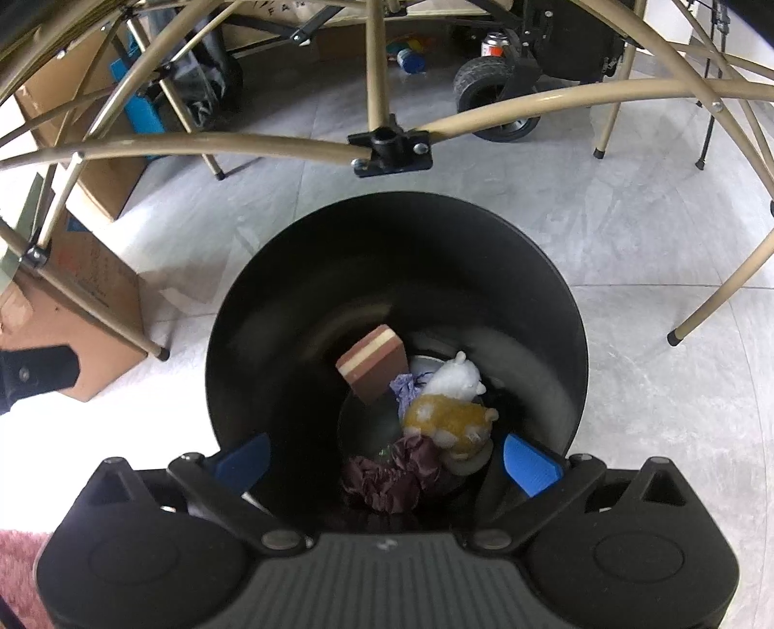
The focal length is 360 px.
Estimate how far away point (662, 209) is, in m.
0.530
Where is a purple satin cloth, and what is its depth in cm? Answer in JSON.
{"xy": [393, 487], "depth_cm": 32.2}
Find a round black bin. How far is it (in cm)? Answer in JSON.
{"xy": [434, 267], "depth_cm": 29.3}
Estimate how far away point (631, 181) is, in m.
0.561
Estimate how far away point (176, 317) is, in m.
0.553
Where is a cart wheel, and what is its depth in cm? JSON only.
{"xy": [479, 82], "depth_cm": 50.2}
